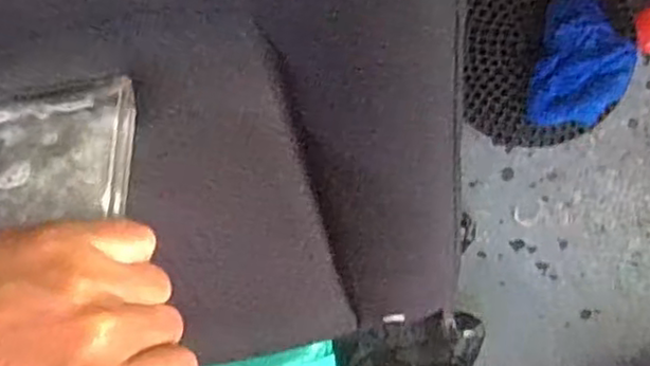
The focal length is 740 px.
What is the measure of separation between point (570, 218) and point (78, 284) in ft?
2.806

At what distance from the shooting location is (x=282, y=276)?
683 mm

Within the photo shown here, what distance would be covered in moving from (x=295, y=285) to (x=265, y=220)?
66 mm

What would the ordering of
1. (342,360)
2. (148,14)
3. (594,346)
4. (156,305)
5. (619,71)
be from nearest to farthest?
(156,305)
(148,14)
(342,360)
(619,71)
(594,346)

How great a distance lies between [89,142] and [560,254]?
2.728 feet

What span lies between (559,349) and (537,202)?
0.219 m

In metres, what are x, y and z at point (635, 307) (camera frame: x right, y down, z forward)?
(0.445, 0.178, 1.016)

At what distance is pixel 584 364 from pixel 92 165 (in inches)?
34.87

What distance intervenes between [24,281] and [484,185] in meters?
0.820

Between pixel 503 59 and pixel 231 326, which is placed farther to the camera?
pixel 503 59

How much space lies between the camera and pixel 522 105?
3.213ft

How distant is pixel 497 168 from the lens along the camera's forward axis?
1.036m

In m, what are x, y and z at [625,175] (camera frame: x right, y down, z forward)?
(0.421, -0.011, 1.003)

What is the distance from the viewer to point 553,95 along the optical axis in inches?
37.63

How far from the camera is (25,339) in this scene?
0.291 meters

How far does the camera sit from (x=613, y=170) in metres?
1.008

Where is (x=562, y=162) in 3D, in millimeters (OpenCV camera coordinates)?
(335, -29, 1014)

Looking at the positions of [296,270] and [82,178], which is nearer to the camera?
[82,178]

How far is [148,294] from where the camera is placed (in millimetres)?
335

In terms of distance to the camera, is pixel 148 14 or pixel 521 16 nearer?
pixel 148 14

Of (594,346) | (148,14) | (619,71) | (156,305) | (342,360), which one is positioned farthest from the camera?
(594,346)

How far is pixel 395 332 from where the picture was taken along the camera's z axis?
26.97 inches

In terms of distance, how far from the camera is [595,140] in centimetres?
99.0
